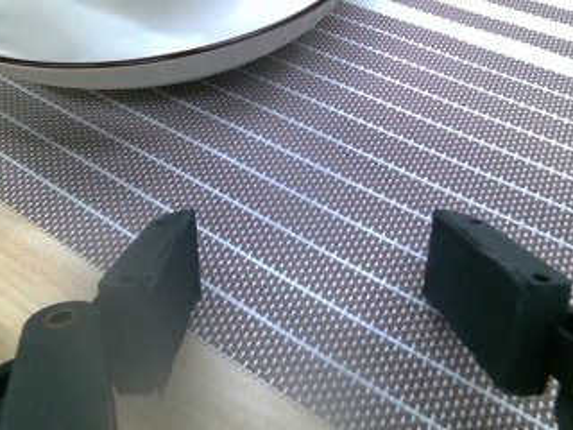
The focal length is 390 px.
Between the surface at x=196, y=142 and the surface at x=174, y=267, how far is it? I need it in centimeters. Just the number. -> 6.8
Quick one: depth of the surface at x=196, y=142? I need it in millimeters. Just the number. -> 133
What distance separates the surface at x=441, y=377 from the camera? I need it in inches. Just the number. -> 3.8
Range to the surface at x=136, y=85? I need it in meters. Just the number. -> 0.115
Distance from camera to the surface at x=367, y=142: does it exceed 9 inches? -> nope
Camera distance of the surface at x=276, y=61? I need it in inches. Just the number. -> 6.1
